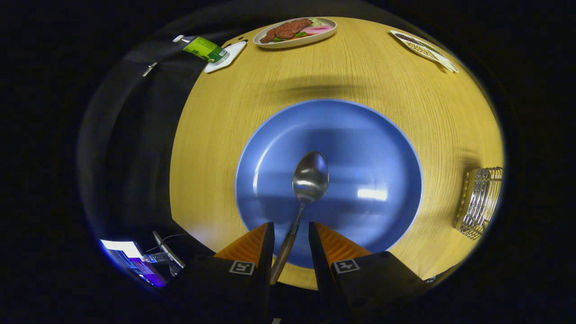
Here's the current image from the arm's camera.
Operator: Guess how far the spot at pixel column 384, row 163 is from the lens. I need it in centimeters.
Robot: About 13.5 centimeters.
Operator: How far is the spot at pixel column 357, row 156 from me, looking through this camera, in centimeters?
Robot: It's about 14.8 centimeters away.
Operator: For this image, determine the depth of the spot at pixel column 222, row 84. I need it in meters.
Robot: Roughly 0.262 meters from the viewpoint.
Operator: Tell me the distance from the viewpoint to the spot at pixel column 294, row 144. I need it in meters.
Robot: I'd estimate 0.174 meters.
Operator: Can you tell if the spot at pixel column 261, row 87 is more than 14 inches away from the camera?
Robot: no
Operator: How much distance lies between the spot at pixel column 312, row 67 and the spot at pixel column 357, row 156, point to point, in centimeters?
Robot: ~17.7 centimeters
